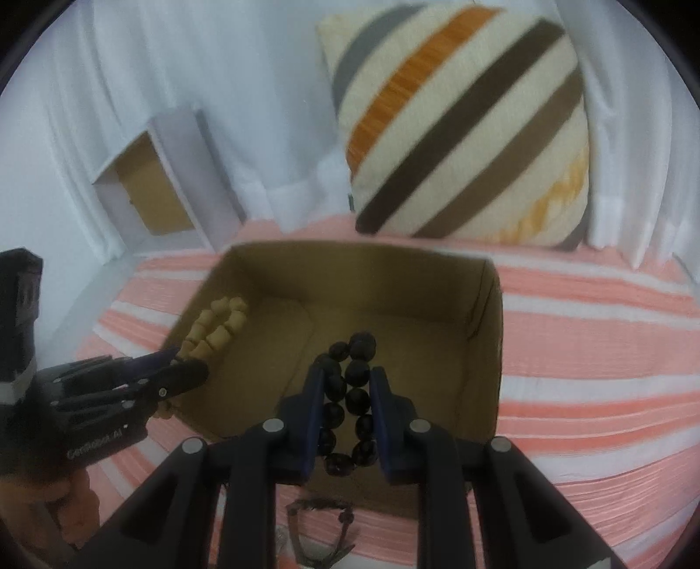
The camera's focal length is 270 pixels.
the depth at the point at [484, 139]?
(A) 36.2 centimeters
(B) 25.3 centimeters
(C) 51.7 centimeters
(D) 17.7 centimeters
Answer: B
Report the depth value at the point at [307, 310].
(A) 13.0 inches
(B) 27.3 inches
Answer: A
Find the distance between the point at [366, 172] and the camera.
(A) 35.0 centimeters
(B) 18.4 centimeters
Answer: A
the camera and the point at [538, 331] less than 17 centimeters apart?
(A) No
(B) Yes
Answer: A
